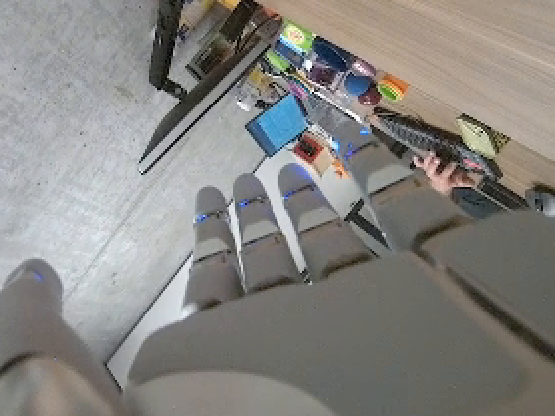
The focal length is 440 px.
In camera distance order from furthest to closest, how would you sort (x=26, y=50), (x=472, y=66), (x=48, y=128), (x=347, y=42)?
(x=48, y=128) → (x=26, y=50) → (x=347, y=42) → (x=472, y=66)

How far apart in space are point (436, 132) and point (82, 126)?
0.988m

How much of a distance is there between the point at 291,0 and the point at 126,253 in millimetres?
1569

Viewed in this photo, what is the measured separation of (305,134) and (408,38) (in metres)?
1.410

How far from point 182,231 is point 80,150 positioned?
3.134 feet

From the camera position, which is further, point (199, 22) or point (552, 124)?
point (199, 22)

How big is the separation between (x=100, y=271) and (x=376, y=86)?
136.0 centimetres

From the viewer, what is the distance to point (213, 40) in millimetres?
1306

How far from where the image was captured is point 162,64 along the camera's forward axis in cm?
106.4

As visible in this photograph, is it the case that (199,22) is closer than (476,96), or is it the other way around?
(476,96)

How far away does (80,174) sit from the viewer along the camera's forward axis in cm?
143.0

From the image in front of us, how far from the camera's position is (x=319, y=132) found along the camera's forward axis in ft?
6.041

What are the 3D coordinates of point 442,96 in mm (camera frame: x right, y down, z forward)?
(191, -128, 609)

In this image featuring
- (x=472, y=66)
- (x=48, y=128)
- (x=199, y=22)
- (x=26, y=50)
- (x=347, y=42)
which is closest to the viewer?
(x=472, y=66)

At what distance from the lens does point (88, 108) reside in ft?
4.254

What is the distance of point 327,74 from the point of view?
41.40 inches

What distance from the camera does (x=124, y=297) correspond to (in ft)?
7.129

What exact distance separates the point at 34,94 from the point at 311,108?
954 mm

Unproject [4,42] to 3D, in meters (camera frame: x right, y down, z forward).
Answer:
(-0.677, -0.382, 0.954)

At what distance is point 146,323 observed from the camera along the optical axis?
2.467m

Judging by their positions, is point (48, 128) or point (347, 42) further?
point (48, 128)

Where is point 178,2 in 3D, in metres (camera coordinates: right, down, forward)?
(-0.222, -0.427, 0.951)

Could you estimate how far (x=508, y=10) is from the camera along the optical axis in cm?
41.5
